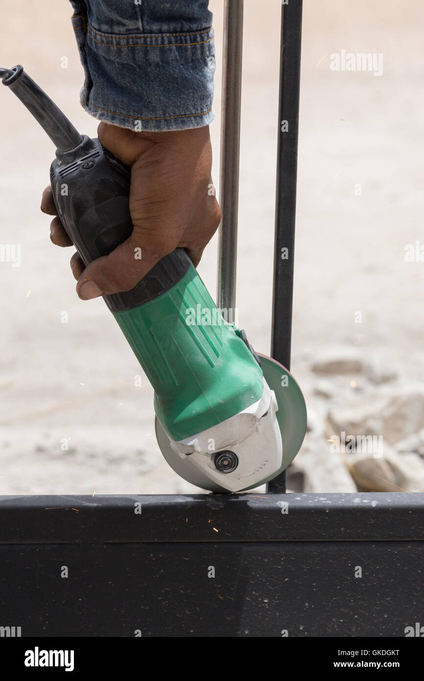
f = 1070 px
Input: Point column 134, row 580 farther than point column 187, row 155 by in centimetres?
Output: 10.0 cm
Input: How far from the camera would you say the cutting disc located at column 284, row 419 is in centimetres?
Output: 78.6 cm
Input: i need the depth for point column 70, row 189
(in centimetres)
Output: 67.5 cm
Input: For this image, is point column 261, row 458 less than 100 cm away from the camera? (Y/N)
Output: Y
Input: Let me check the distance from the cutting disc located at column 284, row 419 to point column 261, row 458. (in centimetres)
Output: 6.5 cm
